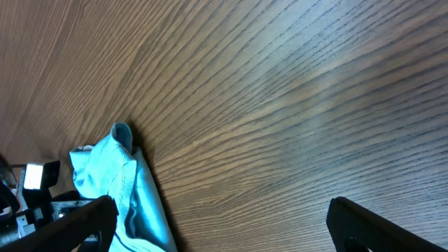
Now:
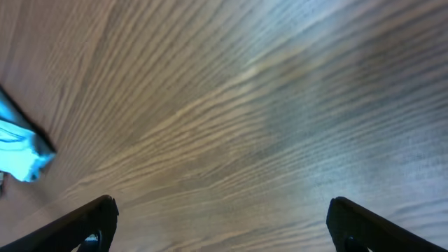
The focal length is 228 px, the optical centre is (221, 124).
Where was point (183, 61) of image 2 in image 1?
[203, 97]
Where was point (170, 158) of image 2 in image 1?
[184, 185]
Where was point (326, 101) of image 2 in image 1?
[336, 141]
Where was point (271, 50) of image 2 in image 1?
[285, 91]
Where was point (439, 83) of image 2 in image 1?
[442, 130]
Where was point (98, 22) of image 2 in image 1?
[126, 57]
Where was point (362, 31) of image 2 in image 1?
[369, 81]
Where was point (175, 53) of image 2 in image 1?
[196, 89]
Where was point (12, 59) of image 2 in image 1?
[42, 85]
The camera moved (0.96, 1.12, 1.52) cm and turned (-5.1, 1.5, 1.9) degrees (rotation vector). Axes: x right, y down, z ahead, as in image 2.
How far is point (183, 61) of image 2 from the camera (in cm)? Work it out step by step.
In image 1: (203, 97)
Lens distortion: small
Corrected for the turn = (203, 97) rotated by (5.1, -1.5, -1.9) degrees = (195, 77)
Shift in y = 77 - 61 = 16 px
Pixels from centre = 77 - 124 = -47 px
Depth = (focal length · move down - pixels from centre · move ahead) / shift = (228 · 1.12 - (-47) · 1.52) / 16 = (255.36 - (-71.44)) / 16 = 326.8 / 16 = 20.4 cm
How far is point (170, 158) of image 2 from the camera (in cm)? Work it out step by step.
In image 1: (184, 185)
Lens distortion: small
Corrected for the turn = (184, 185) rotated by (5.1, -1.5, -1.9) degrees = (180, 165)
Shift in x = 180 - 170 = 10 px
Pixels from centre = 180 - 221 = -41 px
Depth = (focal length · move right - pixels from centre · move ahead) / shift = (228 · 0.96 - (-41) · 1.52) / 10 = (218.88 - (-62.32)) / 10 = 281.2 / 10 = 28.1 cm
